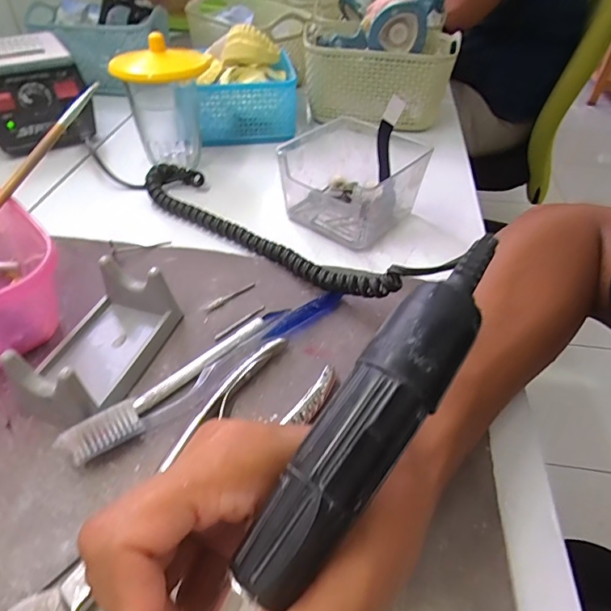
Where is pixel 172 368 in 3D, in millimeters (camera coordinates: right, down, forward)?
(-81, 39, 280)

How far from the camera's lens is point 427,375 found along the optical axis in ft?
0.442

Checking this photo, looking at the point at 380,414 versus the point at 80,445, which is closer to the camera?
the point at 380,414

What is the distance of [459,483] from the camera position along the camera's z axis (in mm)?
229

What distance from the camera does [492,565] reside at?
20.2 centimetres

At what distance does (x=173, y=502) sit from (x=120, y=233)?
345 mm

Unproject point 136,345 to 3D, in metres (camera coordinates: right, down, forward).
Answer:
(-0.106, 0.025, 0.288)

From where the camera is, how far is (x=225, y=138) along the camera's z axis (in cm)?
49.5

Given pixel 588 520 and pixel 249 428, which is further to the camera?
pixel 588 520

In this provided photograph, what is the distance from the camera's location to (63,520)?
0.215 metres

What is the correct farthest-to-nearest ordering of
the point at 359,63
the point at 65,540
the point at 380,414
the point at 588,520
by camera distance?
the point at 588,520 > the point at 359,63 > the point at 65,540 > the point at 380,414

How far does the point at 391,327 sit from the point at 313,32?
0.438 m

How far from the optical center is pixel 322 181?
0.421m

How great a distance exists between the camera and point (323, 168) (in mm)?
418

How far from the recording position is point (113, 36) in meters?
0.556

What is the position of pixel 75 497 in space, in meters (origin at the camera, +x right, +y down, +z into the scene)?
(-0.111, 0.093, 0.222)

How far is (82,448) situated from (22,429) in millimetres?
47

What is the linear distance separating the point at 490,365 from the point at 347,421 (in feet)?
0.389

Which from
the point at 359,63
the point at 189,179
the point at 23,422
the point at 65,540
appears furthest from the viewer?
the point at 359,63

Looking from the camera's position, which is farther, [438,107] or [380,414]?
[438,107]

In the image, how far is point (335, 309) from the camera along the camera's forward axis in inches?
12.49

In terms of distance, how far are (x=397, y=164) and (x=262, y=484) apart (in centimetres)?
31.8

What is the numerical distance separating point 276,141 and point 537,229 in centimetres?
31.6
